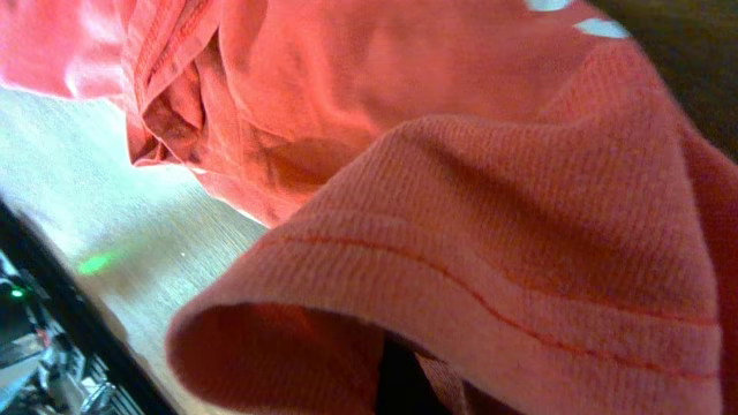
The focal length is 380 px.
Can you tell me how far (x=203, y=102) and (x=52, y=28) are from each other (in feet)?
0.397

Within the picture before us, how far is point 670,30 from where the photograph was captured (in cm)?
10.8

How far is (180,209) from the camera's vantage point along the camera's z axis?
257 millimetres

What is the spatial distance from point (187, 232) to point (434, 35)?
0.715 ft

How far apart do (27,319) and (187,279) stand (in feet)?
0.816

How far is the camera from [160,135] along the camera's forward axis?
0.187 metres

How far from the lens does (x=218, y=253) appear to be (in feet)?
0.822

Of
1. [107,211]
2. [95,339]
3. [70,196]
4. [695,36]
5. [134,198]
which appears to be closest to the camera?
[695,36]

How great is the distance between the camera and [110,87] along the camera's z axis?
0.741ft

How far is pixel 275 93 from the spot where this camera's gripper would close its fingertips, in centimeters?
9.9

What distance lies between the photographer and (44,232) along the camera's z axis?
0.395 meters

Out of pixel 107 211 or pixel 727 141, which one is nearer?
pixel 727 141

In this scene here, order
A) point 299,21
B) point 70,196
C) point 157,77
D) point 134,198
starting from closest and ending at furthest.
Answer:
1. point 299,21
2. point 157,77
3. point 134,198
4. point 70,196

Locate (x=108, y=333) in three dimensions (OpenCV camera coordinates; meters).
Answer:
(-0.269, 0.133, 0.387)

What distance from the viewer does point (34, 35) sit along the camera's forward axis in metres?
0.212

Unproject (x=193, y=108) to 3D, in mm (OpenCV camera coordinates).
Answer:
(-83, -47, 178)

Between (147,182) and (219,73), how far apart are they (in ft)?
0.490

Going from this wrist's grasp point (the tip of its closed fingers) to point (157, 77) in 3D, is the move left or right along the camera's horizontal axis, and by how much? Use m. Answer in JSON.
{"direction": "left", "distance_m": 0.094}

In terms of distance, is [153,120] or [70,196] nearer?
[153,120]

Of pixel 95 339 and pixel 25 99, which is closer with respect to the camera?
pixel 25 99

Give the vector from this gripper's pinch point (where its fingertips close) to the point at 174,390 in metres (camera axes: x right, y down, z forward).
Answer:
(-0.182, 0.140, 0.258)

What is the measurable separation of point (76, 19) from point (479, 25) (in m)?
0.221

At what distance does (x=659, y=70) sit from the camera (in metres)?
0.111

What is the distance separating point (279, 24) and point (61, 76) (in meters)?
0.180

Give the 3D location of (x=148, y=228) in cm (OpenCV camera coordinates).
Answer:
(-16.7, 1.7, 28.6)

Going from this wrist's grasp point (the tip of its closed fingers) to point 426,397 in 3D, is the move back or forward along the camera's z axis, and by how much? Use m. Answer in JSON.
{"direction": "back", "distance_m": 0.036}

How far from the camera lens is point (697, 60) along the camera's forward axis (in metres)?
0.107
